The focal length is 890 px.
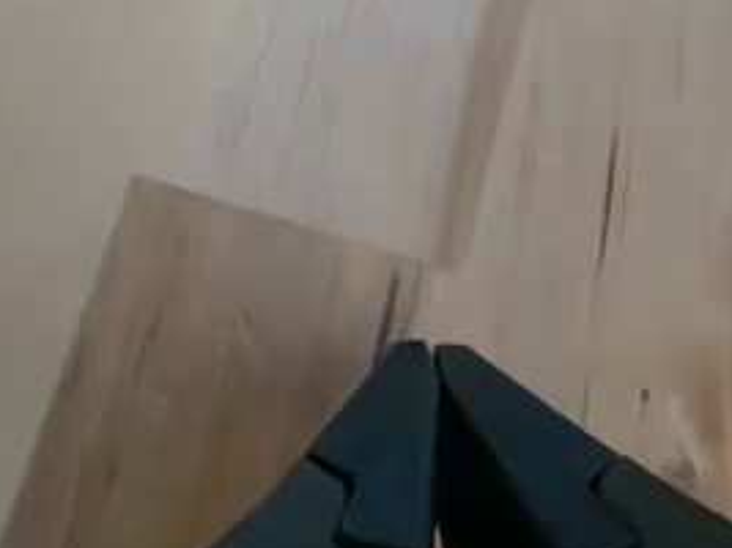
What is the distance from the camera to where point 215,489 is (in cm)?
10.7

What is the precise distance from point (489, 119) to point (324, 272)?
0.031 meters

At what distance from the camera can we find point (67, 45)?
0.374 ft

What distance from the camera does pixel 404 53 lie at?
11.9 centimetres

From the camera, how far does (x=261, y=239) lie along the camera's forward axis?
11.3cm

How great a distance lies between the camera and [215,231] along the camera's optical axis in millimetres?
112

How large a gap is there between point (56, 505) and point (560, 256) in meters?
0.070

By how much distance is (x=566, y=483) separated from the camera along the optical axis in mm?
71

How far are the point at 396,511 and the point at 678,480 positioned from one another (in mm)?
62

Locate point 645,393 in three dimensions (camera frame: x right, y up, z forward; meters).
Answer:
(0.036, -0.015, 0.116)

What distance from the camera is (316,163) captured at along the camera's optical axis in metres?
0.115

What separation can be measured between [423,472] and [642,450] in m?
0.052

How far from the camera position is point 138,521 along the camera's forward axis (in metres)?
0.105

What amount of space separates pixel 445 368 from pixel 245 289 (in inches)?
1.13

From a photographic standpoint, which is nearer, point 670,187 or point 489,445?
point 489,445

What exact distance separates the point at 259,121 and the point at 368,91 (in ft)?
0.050

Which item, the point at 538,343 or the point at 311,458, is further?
the point at 538,343

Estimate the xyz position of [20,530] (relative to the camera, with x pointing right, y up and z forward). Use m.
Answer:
(-0.040, -0.029, 0.103)

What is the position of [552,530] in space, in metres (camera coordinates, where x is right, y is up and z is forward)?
(0.013, -0.018, 0.064)

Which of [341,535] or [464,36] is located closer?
[341,535]

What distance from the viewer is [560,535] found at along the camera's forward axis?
63mm
